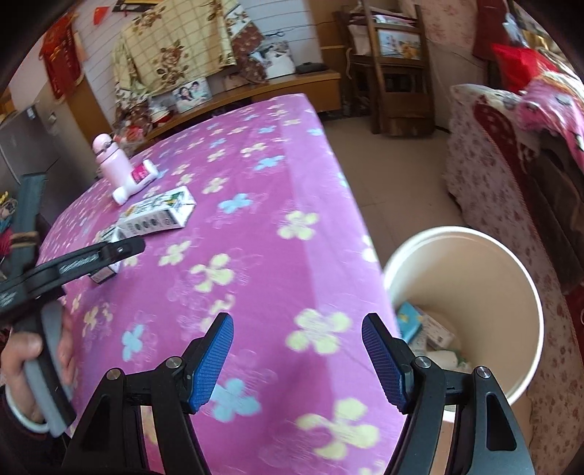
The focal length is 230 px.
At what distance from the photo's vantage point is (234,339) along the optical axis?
0.528 ft

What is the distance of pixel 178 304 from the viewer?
191mm

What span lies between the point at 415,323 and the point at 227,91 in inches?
67.26

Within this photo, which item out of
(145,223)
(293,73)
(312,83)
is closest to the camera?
(145,223)

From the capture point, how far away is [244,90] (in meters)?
1.095

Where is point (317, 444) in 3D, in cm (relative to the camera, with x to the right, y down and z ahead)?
(1.4, 11.6, 10.5)

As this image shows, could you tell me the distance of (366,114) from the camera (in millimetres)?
1355

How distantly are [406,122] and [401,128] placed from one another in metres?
0.055

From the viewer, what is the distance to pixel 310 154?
0.298 m

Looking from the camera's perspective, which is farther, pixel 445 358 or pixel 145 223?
pixel 445 358

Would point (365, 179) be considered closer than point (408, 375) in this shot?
No

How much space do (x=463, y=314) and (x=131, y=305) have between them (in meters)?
0.545

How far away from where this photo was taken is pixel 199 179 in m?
0.330

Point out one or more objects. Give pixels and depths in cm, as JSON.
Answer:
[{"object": "bin", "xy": [464, 311], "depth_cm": 34.4}]

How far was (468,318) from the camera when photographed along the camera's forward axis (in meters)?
0.336

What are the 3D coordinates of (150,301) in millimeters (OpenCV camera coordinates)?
(-152, 45, 201)

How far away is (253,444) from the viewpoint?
11.1 centimetres

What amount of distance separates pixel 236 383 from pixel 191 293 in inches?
3.79
